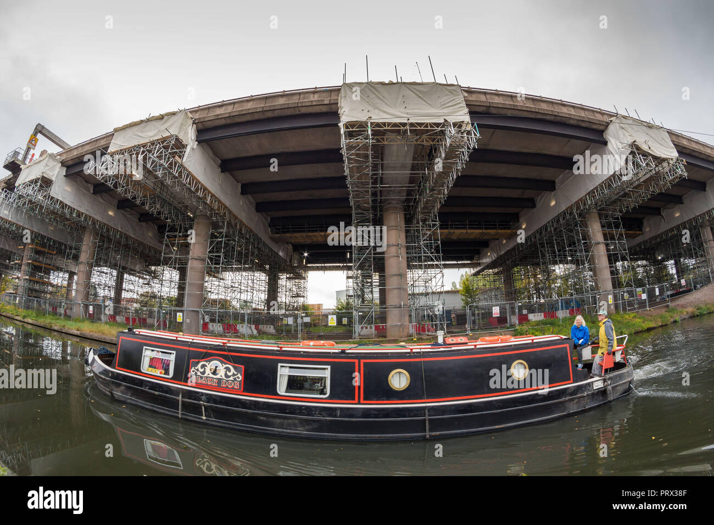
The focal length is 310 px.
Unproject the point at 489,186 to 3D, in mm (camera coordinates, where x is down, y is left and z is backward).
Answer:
(-4998, -8742, -20531)

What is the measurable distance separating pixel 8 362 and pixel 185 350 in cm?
859

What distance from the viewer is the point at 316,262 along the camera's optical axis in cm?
3716

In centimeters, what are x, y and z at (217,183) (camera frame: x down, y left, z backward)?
(-441, 778, -1734)

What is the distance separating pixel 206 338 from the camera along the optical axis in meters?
7.66

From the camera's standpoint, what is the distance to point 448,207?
23.8 metres

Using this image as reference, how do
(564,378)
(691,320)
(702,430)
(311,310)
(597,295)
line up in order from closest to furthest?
(702,430)
(564,378)
(691,320)
(597,295)
(311,310)

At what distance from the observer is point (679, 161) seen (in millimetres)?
18188

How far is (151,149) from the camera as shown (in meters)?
15.4

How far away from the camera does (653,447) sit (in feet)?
15.7

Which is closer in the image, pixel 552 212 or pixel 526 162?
pixel 526 162

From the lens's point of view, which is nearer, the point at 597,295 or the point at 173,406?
the point at 173,406

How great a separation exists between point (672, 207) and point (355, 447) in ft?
116

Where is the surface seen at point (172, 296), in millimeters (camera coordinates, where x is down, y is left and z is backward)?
(3238, 17715, -29734)

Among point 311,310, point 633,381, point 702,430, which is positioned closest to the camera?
point 702,430

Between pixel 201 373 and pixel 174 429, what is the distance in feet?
3.84

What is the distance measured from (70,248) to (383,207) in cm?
3609

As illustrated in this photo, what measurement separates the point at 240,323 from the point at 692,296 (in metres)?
26.7

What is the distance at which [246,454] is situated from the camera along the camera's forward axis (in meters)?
5.46

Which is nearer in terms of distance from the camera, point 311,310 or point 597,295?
point 597,295

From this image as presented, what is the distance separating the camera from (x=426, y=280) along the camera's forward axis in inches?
738

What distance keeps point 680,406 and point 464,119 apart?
1091 centimetres

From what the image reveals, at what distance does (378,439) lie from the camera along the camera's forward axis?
5.86 metres
